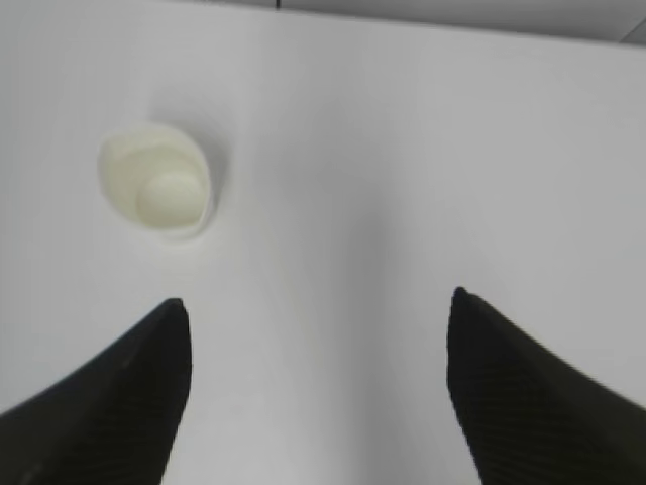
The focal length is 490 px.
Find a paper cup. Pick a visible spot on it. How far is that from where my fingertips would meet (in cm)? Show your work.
Where the fingertips would meet: pixel (320, 328), depth: about 12.1 cm
Paper cup: pixel (153, 169), depth: about 39.5 cm
Ahead = object depth - fingertip depth = 39.5 - 12.1 = 27.4 cm
Right of the fingertips: about -13.5 cm
Down from the fingertips: about -6.9 cm
Distance = sqrt(ahead^2 + right^2 + down^2) = sqrt(27.4^2 + (-13.5)^2 + (-6.9)^2) = 31.3 cm
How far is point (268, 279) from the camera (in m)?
0.39
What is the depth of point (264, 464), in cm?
36.2
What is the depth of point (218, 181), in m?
0.40
